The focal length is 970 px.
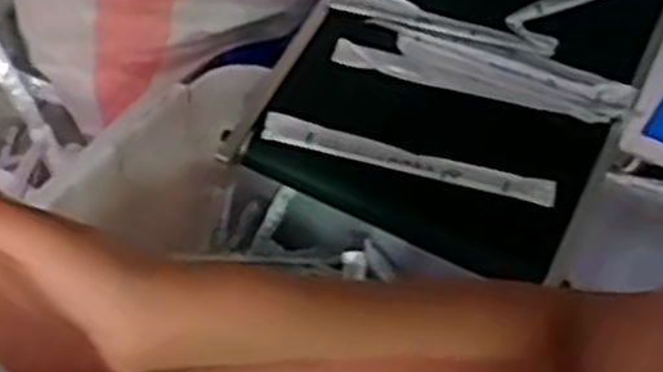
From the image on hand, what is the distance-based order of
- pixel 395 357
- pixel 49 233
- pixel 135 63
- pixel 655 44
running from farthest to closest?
1. pixel 135 63
2. pixel 655 44
3. pixel 395 357
4. pixel 49 233

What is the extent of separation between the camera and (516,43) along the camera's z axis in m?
1.005

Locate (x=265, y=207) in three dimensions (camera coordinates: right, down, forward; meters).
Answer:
(-0.084, 0.028, 1.239)

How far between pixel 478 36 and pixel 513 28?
39 mm

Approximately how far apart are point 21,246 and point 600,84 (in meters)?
0.750

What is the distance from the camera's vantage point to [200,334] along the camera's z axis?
373mm

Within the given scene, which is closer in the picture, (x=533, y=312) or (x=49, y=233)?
(x=49, y=233)

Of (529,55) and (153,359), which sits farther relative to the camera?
(529,55)

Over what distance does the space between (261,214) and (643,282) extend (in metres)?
0.603

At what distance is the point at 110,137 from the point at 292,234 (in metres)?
0.326

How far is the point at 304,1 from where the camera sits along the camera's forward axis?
118.6 cm

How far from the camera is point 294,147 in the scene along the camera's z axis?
946mm

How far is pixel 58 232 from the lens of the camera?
35.2 cm

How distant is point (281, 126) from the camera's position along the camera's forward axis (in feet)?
3.130

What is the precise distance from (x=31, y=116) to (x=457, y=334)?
1.171 meters

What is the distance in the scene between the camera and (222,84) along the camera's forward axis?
104.5 centimetres

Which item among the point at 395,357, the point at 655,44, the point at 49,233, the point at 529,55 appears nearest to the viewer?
the point at 49,233

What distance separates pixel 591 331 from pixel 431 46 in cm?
63.0

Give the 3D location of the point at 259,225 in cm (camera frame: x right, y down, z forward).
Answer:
(-9.3, 5.1, 124.1)

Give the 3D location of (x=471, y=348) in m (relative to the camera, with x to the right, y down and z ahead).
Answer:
(0.057, 0.066, 0.394)

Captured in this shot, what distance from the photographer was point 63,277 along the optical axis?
1.164ft

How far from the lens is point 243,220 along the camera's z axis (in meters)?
1.253

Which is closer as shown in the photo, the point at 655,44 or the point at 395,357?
the point at 395,357
